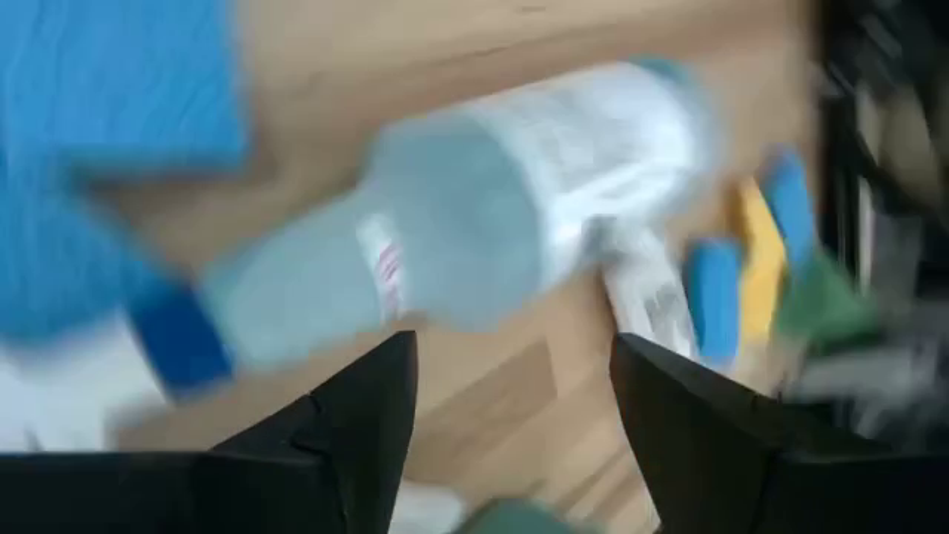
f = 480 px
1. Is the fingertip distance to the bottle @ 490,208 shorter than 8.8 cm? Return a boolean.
True
